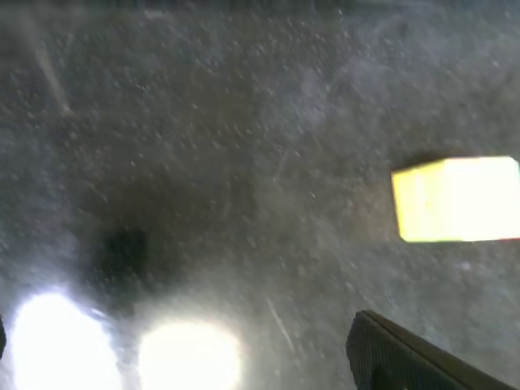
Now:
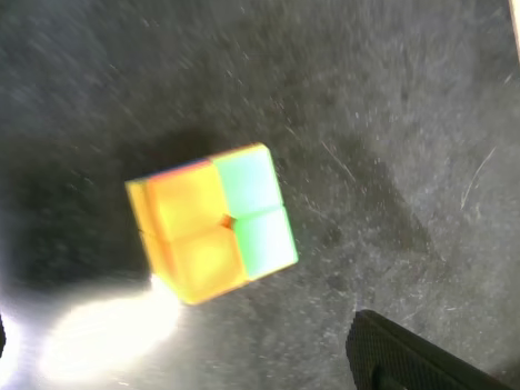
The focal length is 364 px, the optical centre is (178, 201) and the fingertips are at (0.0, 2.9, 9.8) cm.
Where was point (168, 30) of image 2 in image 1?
[427, 91]
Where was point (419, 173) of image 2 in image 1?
out of view
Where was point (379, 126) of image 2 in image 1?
out of view
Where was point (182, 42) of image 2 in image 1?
[435, 100]
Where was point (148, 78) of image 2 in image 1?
[412, 116]
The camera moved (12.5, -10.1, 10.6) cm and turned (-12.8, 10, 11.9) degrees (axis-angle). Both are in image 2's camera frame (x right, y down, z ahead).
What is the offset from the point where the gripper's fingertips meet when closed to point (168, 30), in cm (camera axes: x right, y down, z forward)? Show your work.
Match in image 1: (427, 91)
Lens distortion: small
With the camera's turn undone = (427, 91) rotated by (12.8, -10, -11.9) degrees = (329, -35)
Disparity in x = 329 - 168 = 161 px
Pixels from centre = 329 - 178 = 151 px
Depth = (focal length * move right - pixels from centre * move ahead) / disparity = (364 * 12.5 - 151 * 10.6) / 161 = (4550 - 1600.6) / 161 = 2949.4 / 161 = 18.3 cm
Right of the camera = (x - centre x) * depth / focal length = (168 - 178) * 18.3 / 364 = -0.5 cm
Down from the camera = (y - centre y) * depth / focal length = (30 - 201) * 18.3 / 364 = -8.6 cm
From the fingertips = (right, down, depth) - fingertips = (-0.5, -8.6, 18.3) - (0.0, 2.9, 9.8) = (-0.5, -11.5, 8.5) cm
Between the fingers? no
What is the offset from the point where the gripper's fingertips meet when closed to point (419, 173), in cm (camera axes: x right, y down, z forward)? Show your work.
Match in image 1: out of view, so can't triangulate
Depth ~ 23.5 cm
Right of the camera ~ 15.8 cm
Down from the camera ~ -1.8 cm
From the fingertips = (right, down, depth) - fingertips = (15.8, -1.8, 23.5) - (0.0, 2.9, 9.8) = (15.8, -4.7, 13.7) cm
Between the fingers? no
